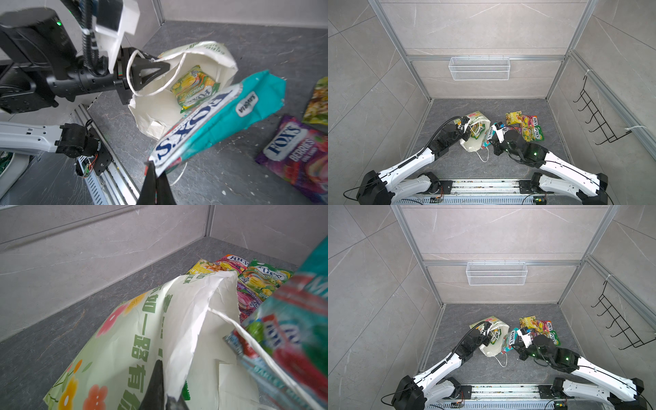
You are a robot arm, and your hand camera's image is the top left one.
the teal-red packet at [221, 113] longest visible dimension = 12.4 cm
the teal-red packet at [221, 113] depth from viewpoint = 8.3 cm
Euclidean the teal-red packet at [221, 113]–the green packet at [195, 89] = 27.9 cm
